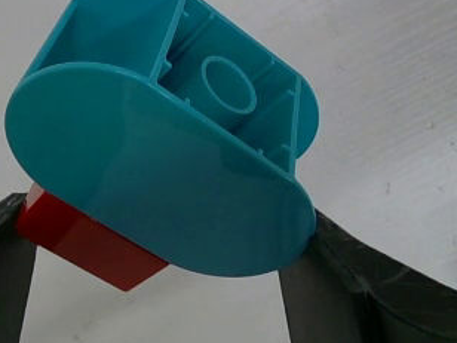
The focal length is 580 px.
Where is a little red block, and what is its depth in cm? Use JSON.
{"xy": [91, 242], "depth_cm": 12.8}
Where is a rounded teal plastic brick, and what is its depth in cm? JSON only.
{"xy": [172, 135], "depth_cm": 9.8}
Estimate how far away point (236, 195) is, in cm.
10.5
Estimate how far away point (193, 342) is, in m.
0.251
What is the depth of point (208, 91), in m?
0.103
